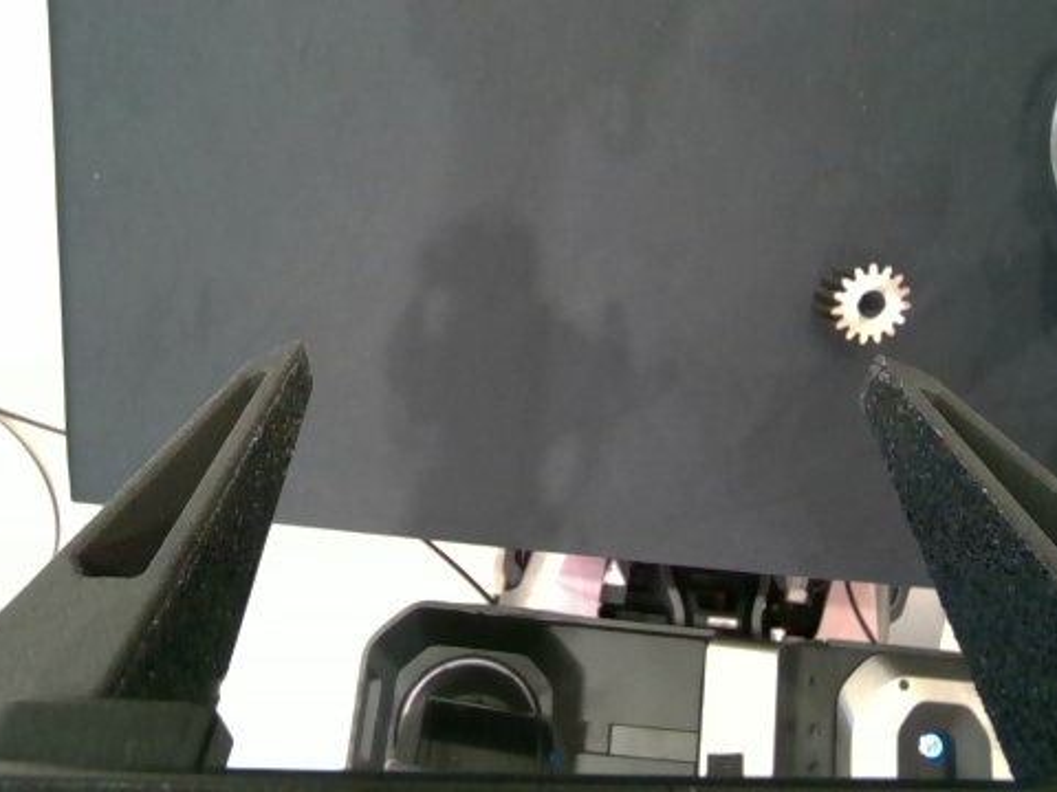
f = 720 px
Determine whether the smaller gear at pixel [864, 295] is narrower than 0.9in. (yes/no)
No

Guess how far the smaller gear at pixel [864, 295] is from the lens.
386mm

